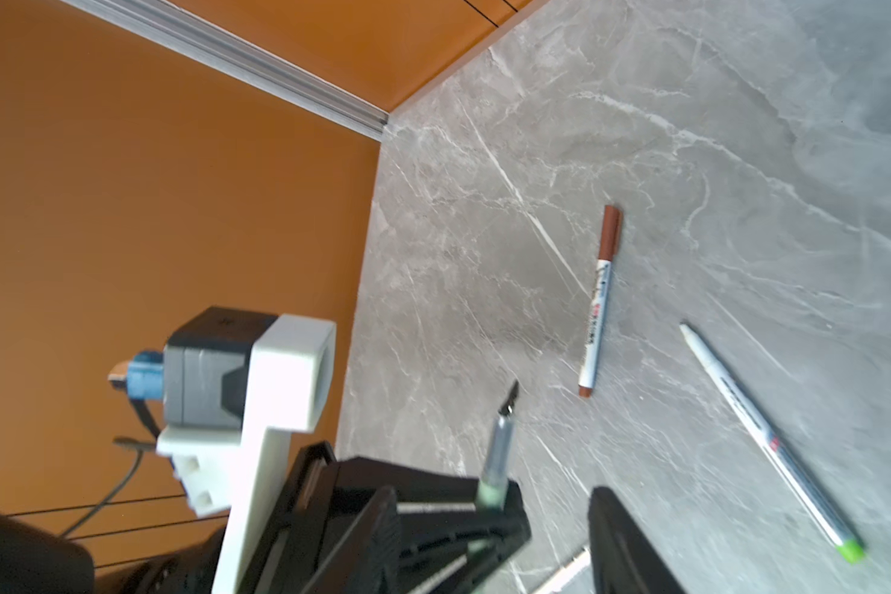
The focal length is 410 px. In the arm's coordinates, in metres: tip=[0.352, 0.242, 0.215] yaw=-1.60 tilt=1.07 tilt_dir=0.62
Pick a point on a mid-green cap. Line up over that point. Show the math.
Mid-green cap: at (850, 550)
Spot straight below the gripper: (765, 459)
Error right in the image ≈ 0.030 m
Error up in the image ≈ -0.033 m
Image right, in the arm's axes = (cos(yaw), sin(yaw)) = (cos(-1.60), sin(-1.60)) = (-0.029, -1.000)
Image up, in the arm's axes = (-sin(yaw), cos(yaw)) = (1.000, -0.029)
Move = error right × image right + error up × image up = 0.030 × (-0.029, -1.000) + (-0.033) × (1.000, -0.029) = (-0.034, -0.029) m
Target = tip + move = (0.352, 0.242) + (-0.034, -0.029) = (0.318, 0.213) m
Distance to move = √((-0.034)² + (-0.029)²) = 0.045 m
Lined up before moving (within 0.02 m)? 0.045 ≥ 0.02, so no
